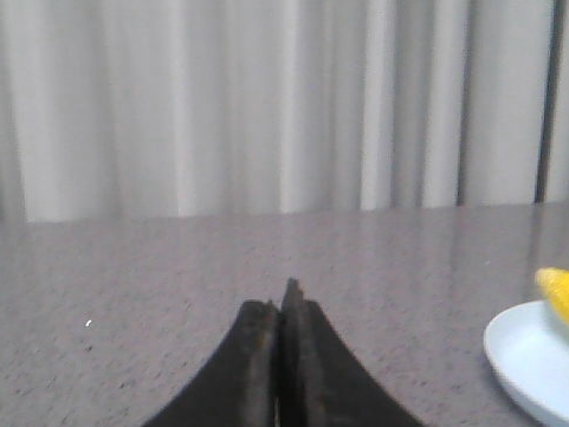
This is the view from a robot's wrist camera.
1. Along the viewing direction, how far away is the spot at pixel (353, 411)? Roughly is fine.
7 cm.
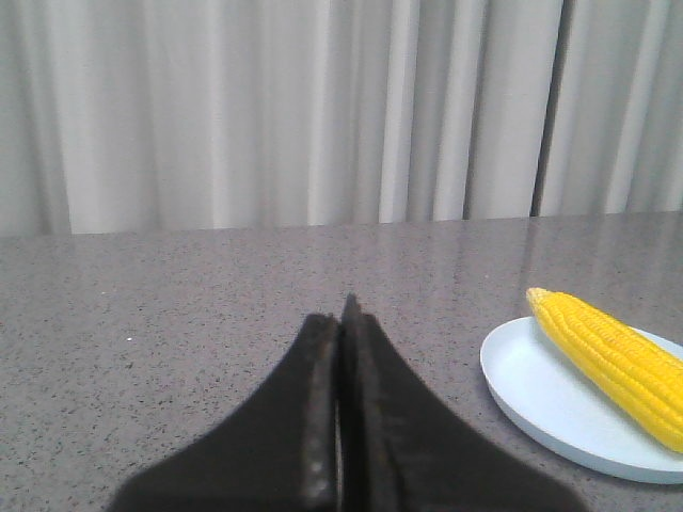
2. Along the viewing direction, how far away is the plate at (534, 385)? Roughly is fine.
41 cm.
